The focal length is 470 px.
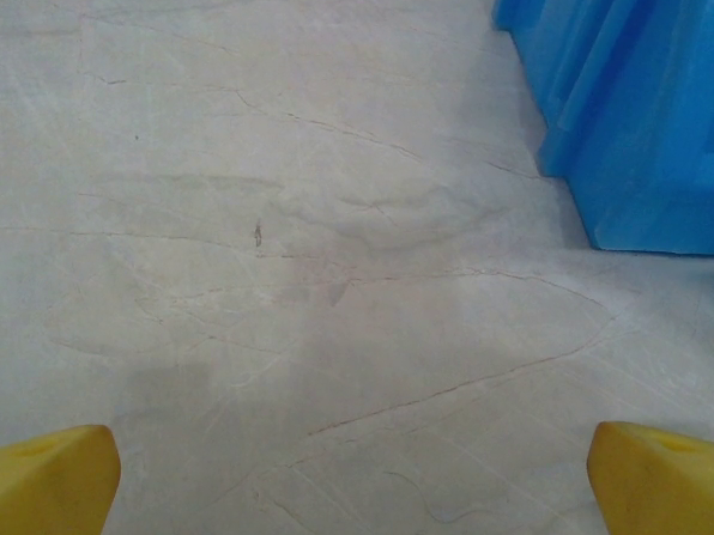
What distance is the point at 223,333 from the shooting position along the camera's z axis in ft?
0.528

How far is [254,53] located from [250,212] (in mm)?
127

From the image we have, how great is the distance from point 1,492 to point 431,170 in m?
0.191

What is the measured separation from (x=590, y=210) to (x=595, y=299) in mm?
36

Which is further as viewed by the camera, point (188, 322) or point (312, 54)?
point (312, 54)

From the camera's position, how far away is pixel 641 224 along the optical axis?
6.43 inches

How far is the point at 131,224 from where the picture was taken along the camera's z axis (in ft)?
0.618

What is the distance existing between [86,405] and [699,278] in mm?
227

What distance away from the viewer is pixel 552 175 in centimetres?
21.6

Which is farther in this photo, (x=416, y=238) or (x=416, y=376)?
(x=416, y=238)

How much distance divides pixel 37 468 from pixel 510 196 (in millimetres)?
192

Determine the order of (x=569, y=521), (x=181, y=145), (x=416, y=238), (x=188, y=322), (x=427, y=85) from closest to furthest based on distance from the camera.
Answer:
(x=569, y=521)
(x=188, y=322)
(x=416, y=238)
(x=181, y=145)
(x=427, y=85)

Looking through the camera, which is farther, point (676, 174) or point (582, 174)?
point (582, 174)

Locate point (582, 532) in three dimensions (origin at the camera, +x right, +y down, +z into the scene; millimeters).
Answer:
(63, 74, 130)

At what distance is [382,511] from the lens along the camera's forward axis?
0.130 m

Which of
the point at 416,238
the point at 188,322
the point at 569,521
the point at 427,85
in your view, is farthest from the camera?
the point at 427,85

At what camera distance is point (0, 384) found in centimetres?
14.5

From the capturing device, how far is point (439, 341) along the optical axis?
16.4 centimetres

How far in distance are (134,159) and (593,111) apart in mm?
194

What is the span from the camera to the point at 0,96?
23.5 cm

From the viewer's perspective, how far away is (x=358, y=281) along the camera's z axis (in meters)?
0.177

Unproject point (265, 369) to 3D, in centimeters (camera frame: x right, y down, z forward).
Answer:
(-3.0, 3.4, 15.4)

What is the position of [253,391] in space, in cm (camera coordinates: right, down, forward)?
(-3.3, 4.0, 14.9)
